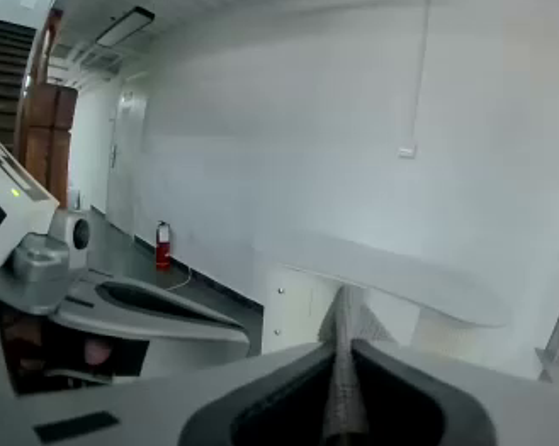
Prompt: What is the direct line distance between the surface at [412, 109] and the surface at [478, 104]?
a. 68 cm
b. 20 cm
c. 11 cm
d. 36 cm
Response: d

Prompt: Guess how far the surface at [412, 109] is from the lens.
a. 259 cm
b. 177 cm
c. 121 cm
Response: c

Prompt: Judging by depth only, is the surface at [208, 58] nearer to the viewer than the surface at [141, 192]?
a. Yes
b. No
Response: a

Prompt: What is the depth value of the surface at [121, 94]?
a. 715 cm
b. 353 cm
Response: b

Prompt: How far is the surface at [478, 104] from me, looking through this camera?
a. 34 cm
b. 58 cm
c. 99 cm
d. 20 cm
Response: c

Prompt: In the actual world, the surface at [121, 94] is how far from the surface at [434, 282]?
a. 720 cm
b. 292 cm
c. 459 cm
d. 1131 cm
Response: c

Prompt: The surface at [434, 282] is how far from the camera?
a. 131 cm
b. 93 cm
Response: b

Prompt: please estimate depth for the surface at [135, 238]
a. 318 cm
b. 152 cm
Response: a

